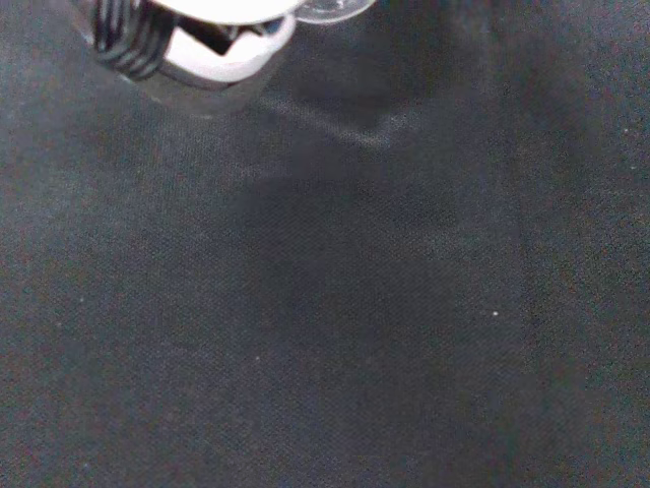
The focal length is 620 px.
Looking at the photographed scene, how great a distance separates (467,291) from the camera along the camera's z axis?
141 mm

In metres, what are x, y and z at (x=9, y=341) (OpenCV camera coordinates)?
(-0.069, 0.021, 0.136)

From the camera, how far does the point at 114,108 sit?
0.509 feet

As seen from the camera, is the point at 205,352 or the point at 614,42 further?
the point at 614,42

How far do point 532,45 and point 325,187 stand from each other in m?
0.067

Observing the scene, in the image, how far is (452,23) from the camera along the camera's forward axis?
16.4cm

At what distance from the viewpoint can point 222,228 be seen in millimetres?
145

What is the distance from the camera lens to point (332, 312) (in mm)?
139

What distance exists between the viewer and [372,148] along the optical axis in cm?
15.2

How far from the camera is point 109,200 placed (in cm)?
14.7

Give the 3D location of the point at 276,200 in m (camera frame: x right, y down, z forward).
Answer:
(-0.012, -0.011, 0.148)

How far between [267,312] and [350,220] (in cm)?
2.9

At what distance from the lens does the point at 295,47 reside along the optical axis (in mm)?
162

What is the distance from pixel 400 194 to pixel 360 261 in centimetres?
2.0

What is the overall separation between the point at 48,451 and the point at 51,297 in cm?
3.3

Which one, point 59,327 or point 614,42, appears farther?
point 614,42

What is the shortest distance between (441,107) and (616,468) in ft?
0.298

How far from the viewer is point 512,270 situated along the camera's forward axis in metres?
0.143

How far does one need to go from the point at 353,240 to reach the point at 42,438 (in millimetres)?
79

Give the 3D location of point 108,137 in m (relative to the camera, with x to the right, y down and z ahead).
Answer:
(-0.054, -0.026, 0.153)
